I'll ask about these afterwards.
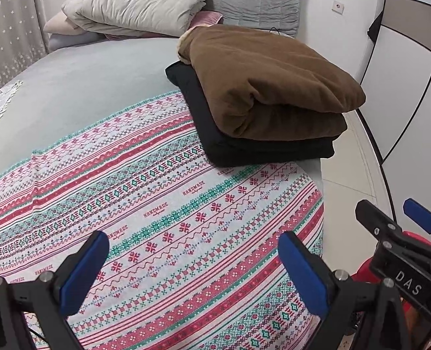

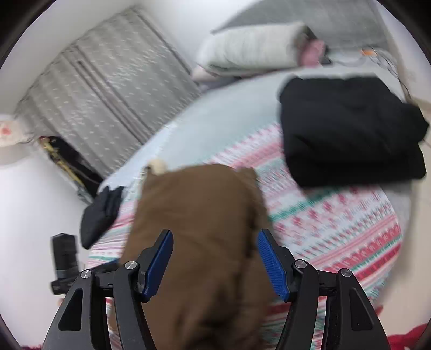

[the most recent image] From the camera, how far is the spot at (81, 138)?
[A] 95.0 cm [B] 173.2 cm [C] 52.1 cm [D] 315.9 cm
[B] 173.2 cm
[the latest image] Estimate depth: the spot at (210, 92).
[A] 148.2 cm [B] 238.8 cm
[A] 148.2 cm
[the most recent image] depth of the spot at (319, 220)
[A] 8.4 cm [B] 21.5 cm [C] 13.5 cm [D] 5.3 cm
[B] 21.5 cm
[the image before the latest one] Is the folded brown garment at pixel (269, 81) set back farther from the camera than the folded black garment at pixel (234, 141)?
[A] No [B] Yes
[A] No
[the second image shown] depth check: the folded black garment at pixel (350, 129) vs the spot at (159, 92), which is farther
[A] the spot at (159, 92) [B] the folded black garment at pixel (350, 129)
[A] the spot at (159, 92)
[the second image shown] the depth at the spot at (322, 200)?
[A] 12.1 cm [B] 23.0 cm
[B] 23.0 cm
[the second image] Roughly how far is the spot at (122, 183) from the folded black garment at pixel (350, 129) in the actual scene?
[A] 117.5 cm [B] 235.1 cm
[A] 117.5 cm
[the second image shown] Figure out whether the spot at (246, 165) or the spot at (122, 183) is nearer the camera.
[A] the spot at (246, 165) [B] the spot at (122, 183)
[A] the spot at (246, 165)
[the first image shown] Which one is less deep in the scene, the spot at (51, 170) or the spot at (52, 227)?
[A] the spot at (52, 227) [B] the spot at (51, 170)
[A] the spot at (52, 227)
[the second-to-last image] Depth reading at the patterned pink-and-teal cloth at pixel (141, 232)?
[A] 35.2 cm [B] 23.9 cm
[B] 23.9 cm
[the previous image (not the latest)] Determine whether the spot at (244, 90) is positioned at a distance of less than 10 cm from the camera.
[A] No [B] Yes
[A] No
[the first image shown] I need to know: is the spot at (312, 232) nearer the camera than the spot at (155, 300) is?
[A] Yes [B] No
[B] No
